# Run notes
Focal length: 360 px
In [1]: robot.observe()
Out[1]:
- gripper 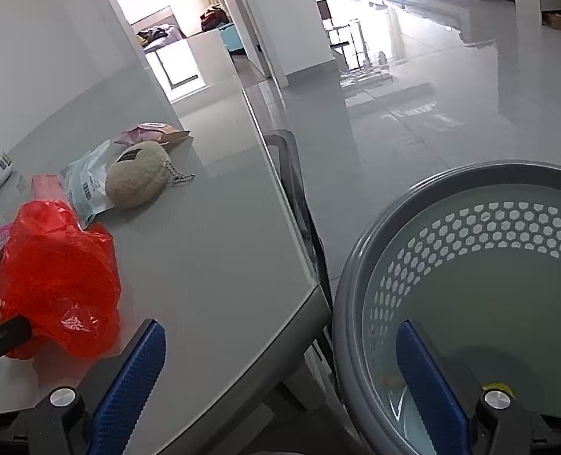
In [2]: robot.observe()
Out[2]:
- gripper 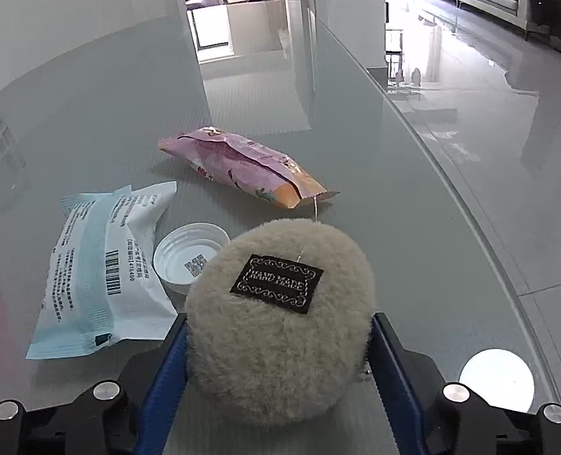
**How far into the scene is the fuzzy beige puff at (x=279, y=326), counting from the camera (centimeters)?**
9.6 cm or so.

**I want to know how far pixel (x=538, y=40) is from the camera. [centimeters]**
It's 297.9 cm away.

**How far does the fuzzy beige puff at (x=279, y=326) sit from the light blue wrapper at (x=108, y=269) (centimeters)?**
Somewhere around 8.5 cm.

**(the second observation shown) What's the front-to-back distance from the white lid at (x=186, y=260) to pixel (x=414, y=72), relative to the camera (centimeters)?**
It's 203.2 cm deeper.

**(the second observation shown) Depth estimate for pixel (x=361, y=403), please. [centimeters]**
About 12.4 cm.

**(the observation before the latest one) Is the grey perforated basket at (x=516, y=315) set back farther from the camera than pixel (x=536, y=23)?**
no

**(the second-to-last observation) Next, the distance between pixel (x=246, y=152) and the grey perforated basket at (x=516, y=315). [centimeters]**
That's roughly 31.9 cm.

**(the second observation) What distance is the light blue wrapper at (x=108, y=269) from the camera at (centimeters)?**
Estimated at 13.8 cm.

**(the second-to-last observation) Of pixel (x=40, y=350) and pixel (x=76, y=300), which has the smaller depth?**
The closer one is pixel (x=76, y=300).

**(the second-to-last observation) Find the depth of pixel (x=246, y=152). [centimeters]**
Estimated at 33.3 cm.

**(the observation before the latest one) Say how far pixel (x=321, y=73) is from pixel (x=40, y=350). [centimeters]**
Estimated: 252.8 cm.

